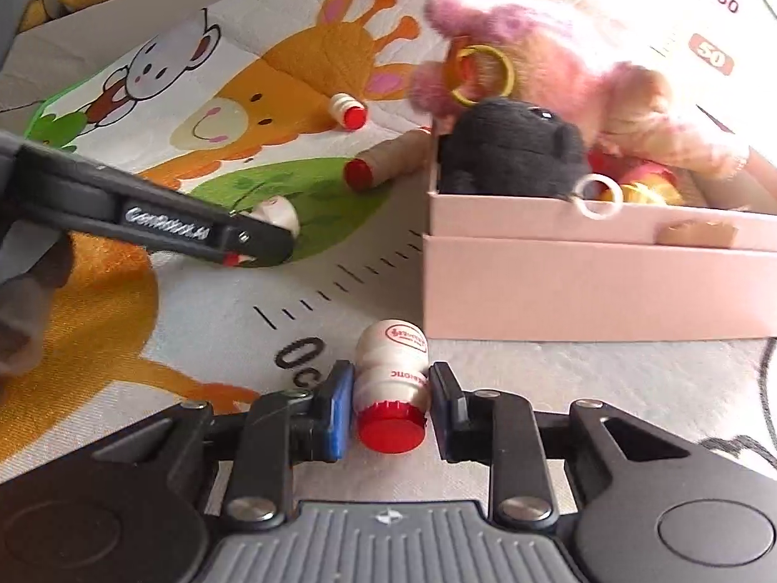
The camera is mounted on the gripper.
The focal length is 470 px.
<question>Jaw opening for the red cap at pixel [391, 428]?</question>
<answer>1.8 cm</answer>
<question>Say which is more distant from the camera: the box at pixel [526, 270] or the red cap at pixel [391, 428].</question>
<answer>the box</answer>
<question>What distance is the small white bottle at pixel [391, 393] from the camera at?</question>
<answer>12.2 cm</answer>
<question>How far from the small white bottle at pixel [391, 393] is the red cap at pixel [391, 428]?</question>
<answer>1.0 cm</answer>
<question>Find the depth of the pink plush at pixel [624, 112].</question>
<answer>18.9 cm</answer>
